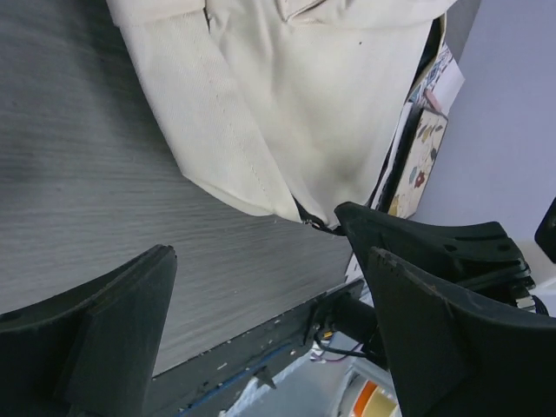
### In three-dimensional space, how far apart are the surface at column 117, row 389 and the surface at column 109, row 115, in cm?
Around 13.3 centimetres

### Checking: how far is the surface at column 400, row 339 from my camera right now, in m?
Around 0.110 metres

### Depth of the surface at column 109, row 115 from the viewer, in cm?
Around 17.3 centimetres

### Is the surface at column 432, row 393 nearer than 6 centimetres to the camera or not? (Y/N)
N

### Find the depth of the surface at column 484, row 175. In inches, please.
Around 27.6 inches

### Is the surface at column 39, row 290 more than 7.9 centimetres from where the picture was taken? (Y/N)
Y

